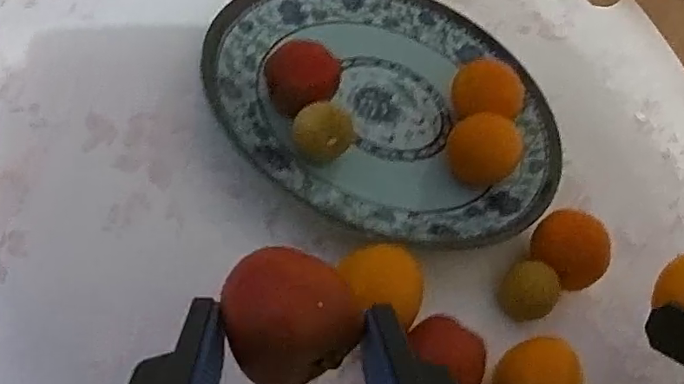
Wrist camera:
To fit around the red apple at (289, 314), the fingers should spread 2.9 cm.
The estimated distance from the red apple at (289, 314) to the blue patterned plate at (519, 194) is 15.3 cm.
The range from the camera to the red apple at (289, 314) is 10.6 cm.
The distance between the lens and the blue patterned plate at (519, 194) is 21.9 cm.
